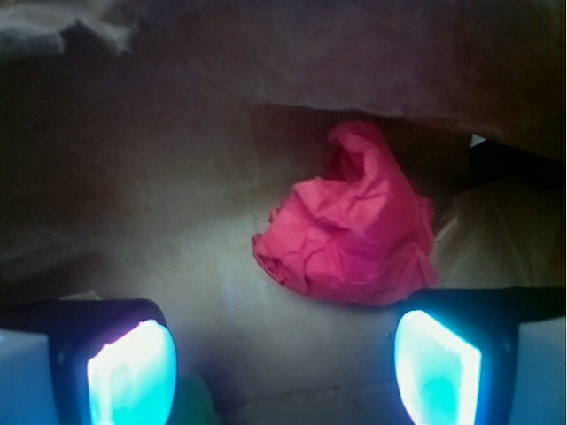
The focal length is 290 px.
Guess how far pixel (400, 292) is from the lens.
3.2 inches
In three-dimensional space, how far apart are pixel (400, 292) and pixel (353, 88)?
2.2 inches
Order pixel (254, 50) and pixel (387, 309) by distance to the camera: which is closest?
Pixel (254, 50)
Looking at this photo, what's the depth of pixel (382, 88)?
2.5 inches
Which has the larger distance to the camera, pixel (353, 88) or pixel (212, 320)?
Pixel (212, 320)
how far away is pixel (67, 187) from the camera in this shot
3.9 inches
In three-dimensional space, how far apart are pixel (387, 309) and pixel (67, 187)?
5.0 inches
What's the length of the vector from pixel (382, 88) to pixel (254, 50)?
1.2 inches
